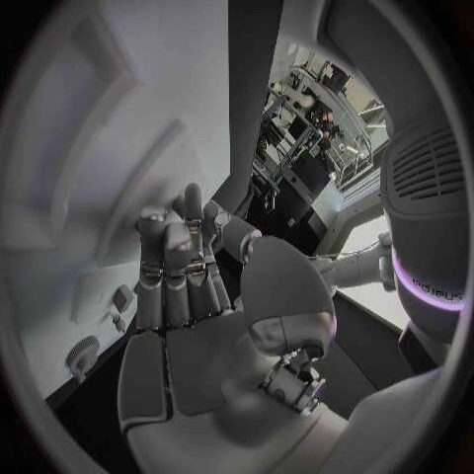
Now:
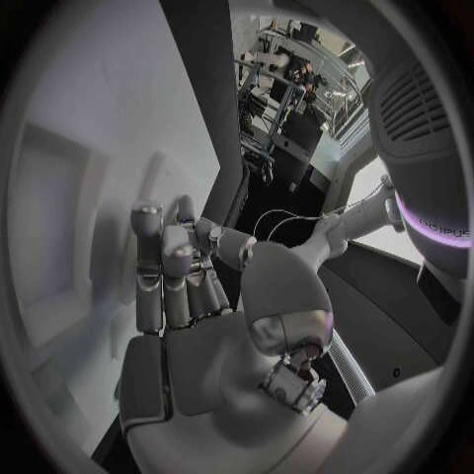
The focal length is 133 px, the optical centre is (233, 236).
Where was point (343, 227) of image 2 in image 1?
[334, 273]
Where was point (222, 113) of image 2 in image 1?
[246, 120]
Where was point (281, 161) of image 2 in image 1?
[286, 194]
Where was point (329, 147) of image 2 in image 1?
[332, 196]
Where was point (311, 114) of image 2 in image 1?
[322, 160]
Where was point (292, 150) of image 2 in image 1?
[298, 187]
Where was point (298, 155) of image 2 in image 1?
[303, 194]
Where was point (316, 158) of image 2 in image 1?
[318, 203]
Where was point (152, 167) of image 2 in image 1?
[170, 131]
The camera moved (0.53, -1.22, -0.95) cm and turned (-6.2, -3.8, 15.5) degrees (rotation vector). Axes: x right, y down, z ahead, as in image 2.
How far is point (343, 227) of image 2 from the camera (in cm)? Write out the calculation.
In image 1: (334, 273)
Lens distortion: too large to triangulate
Depth by eye ≈ 38.1 cm
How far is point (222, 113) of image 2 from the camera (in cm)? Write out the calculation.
In image 1: (246, 120)
Lens distortion: too large to triangulate
Depth by eye ≈ 15.3 cm
